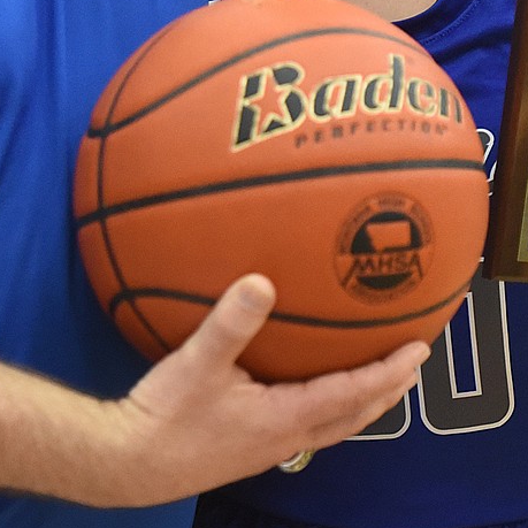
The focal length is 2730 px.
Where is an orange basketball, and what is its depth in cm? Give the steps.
Location: (283, 182)
Edges: (79, 162), (488, 204)
Size in pixels = √((488 - 79)² + (204 - 162)²) = 411 px
Real size ≈ 23.1 cm
Distance = focal length × real size / size in pixels = 2730 × 23.1 / 411 = 153.4 cm
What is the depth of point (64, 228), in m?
1.610
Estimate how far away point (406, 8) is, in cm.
176.3
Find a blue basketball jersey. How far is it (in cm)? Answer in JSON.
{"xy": [506, 342], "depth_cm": 175.1}
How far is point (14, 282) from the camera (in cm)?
159.0
